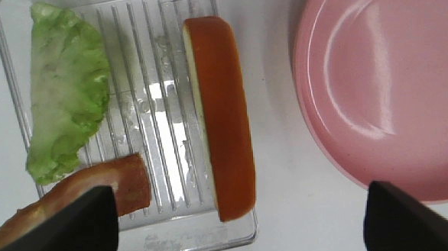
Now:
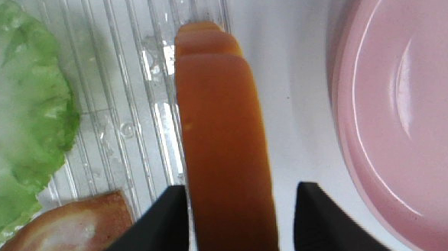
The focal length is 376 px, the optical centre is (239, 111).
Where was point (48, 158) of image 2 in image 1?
[96, 109]
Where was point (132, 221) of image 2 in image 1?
[147, 177]
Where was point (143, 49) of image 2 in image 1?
[156, 45]
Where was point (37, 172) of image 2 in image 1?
[88, 118]
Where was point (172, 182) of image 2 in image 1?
[178, 145]
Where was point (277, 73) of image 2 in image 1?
[254, 62]
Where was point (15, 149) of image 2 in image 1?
[73, 103]
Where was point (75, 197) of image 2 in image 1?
[103, 160]
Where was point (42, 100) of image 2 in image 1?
[91, 71]
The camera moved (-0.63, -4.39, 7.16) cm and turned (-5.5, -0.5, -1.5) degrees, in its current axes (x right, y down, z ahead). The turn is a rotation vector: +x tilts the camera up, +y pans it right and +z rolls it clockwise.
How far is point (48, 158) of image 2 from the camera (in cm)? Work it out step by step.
In image 1: (96, 109)
Lens distortion: small
Corrected for the turn = (96, 109) rotated by (5.5, 0.5, 1.5) degrees = (100, 69)
Parallax in y = 69 − 158 = -89 px
Pixels from centre = 69 − 111 = -42 px
Depth = (focal length × move down − pixels from centre × move ahead) / parallax = (376 × (-4.39) − (-42) × 7.16) / (-89) = (-1650.64 − (-300.72)) / (-89) = -1349.92 / (-89) = 15.2 cm
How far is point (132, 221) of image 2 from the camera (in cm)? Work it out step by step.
In image 1: (147, 177)
Lens distortion: small
Corrected for the turn = (147, 177) rotated by (5.5, 0.5, 1.5) degrees = (150, 138)
Parallax in y = 138 − 221 = -83 px
Pixels from centre = 138 − 111 = 27 px
Depth = (focal length × move down − pixels from centre × move ahead) / parallax = (376 × (-4.39) − 27 × 7.16) / (-83) = (-1650.64 − 193.32) / (-83) = -1843.96 / (-83) = 22.2 cm
